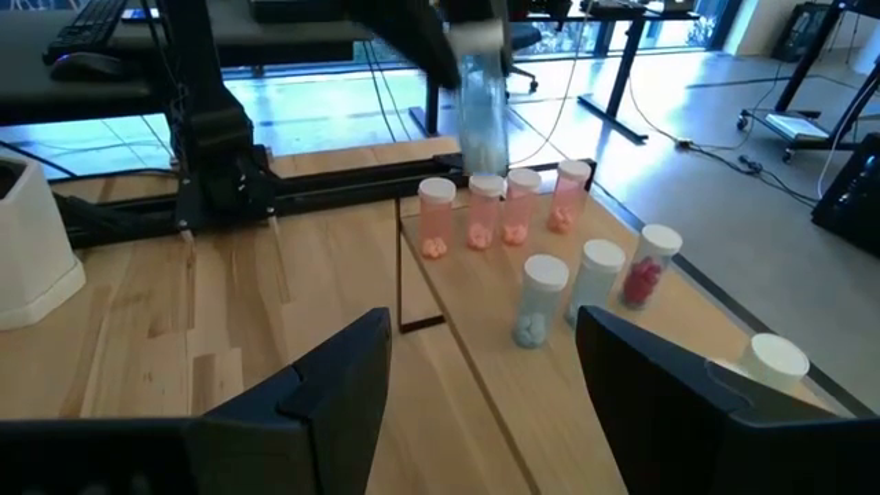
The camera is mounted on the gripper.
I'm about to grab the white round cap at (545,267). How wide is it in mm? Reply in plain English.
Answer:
It measures about 26 millimeters.
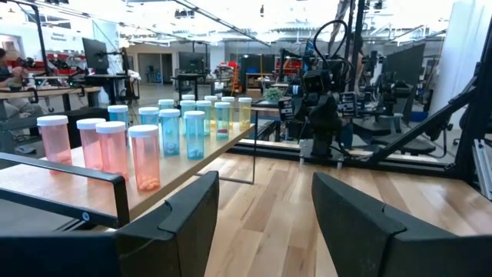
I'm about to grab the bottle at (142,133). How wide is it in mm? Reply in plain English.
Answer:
It measures about 23 millimeters.
